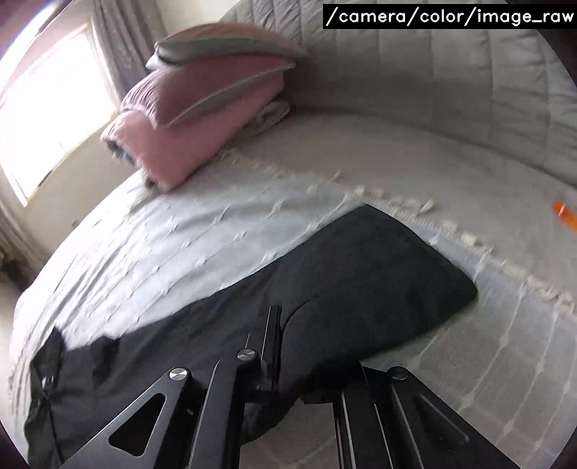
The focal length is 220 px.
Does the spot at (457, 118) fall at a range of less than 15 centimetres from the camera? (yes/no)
No.
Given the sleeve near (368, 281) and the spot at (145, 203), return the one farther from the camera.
The spot at (145, 203).
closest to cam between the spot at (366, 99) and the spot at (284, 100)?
The spot at (366, 99).
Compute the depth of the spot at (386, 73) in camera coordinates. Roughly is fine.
41 centimetres.
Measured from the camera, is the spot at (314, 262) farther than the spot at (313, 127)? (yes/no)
No.
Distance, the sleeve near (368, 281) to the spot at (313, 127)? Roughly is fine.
57 centimetres.
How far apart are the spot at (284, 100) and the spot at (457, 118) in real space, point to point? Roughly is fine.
60 centimetres.
